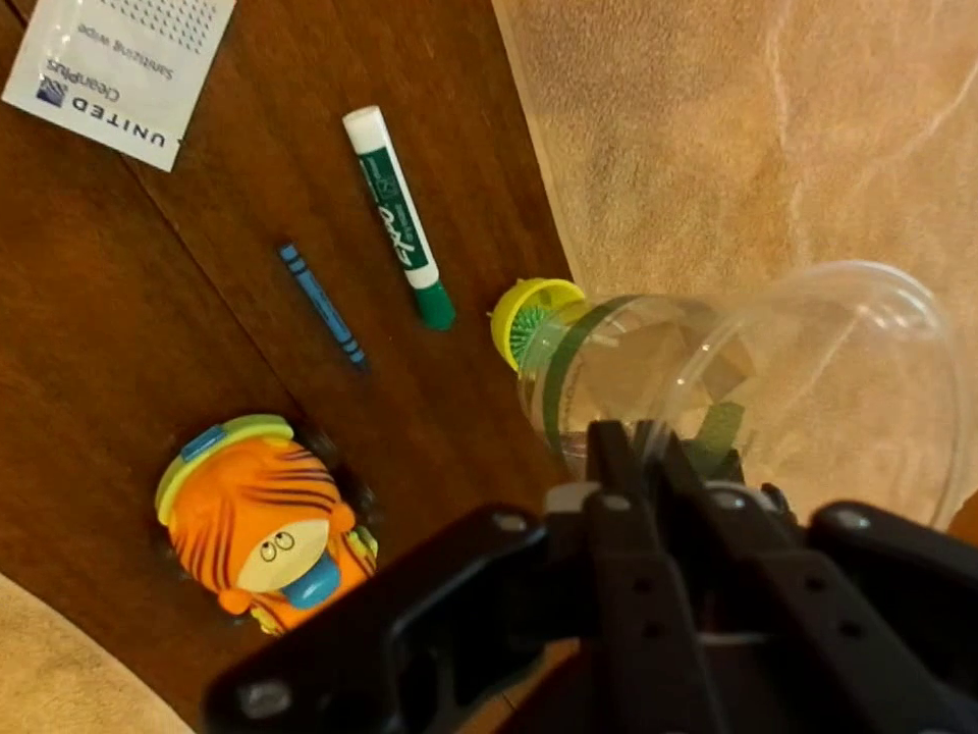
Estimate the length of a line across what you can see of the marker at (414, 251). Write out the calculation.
Actual span ≈ 12.1 cm
Edge pixels: (358, 109), (446, 330)
Span in pixels = √((446 − 358)² + (330 − 109)²) = 238 px
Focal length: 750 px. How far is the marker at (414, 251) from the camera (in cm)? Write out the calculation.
Depth = focal length × actual span / span in pixels = 750 × 12.1 / 238 = 38.1 cm
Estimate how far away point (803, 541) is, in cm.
12.2
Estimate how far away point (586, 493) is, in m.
0.141
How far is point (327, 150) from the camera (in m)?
0.360
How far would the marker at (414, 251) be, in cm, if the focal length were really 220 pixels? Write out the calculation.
Depth = focal length × actual span / span in pixels = 220 × 12.1 / 238 = 11.2 cm
